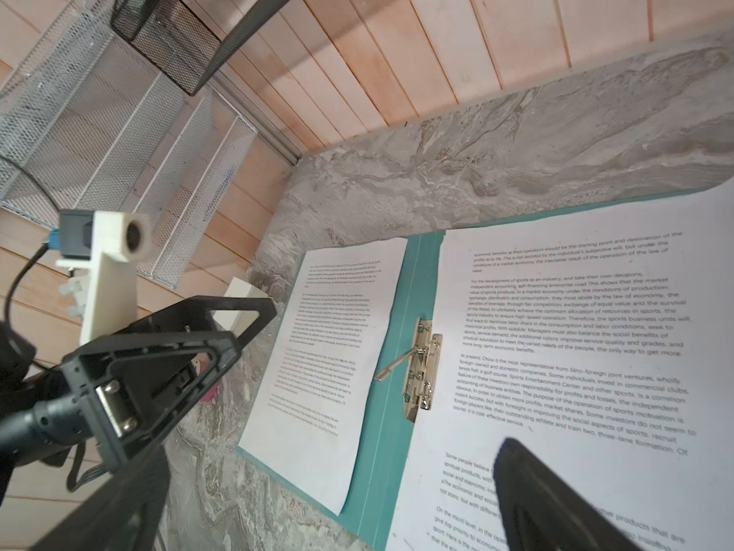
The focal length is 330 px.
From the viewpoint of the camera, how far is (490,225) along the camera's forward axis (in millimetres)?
368

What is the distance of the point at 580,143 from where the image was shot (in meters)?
0.350

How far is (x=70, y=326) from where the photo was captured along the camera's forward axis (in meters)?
0.520

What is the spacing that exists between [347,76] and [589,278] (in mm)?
459

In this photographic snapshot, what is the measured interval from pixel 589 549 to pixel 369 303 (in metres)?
0.355

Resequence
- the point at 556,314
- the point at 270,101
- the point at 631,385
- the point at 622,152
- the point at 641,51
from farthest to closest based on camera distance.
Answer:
the point at 270,101, the point at 641,51, the point at 622,152, the point at 556,314, the point at 631,385

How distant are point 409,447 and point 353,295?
19.2 centimetres

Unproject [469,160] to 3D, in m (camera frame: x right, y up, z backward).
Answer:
(0.123, 0.135, -0.429)

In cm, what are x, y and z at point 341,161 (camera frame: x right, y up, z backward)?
(-5.4, 20.6, -62.7)

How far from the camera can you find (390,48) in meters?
0.480

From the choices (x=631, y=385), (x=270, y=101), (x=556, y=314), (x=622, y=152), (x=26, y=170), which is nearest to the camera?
(x=631, y=385)

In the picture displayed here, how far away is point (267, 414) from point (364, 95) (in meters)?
0.508

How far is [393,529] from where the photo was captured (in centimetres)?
28.9

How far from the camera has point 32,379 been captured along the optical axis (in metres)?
0.190

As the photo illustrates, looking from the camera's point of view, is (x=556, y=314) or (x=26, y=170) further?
(x=26, y=170)

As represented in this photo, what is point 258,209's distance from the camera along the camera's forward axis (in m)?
0.752

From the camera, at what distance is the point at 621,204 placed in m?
0.303

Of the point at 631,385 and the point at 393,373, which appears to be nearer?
the point at 631,385

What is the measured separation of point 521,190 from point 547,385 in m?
0.187

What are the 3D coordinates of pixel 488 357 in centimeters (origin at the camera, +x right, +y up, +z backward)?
(10.4, -6.8, -30.8)

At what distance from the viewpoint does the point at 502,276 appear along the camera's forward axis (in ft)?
1.095

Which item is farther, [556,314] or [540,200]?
[540,200]

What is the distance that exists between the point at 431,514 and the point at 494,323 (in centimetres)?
16.0
